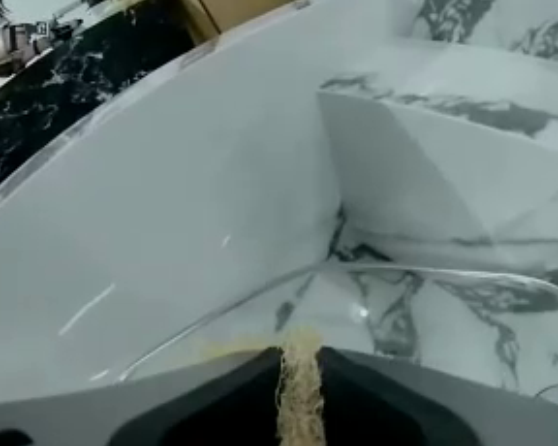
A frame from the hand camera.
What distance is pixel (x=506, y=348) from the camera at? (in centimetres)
14.2
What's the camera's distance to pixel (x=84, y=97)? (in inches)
16.5
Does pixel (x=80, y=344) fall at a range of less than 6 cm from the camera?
No
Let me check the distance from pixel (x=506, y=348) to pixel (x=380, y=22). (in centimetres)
21.2
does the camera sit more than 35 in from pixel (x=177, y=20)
No
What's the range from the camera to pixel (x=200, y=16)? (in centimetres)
43.1
